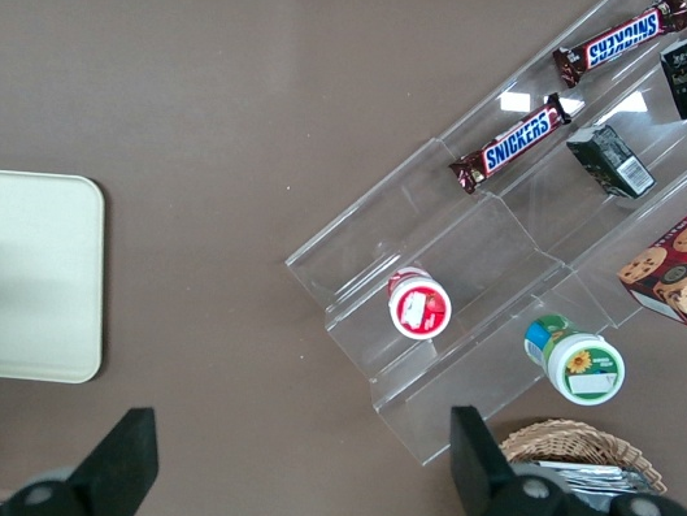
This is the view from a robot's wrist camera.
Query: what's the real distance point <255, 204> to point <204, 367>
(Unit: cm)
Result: Estimated: 21.3 cm.
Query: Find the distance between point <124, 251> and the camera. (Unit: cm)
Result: 62.5 cm from the camera.
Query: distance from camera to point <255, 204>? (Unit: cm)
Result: About 60.8 cm.
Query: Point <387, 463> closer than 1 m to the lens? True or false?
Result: True.
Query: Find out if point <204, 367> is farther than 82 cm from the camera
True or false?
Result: False.
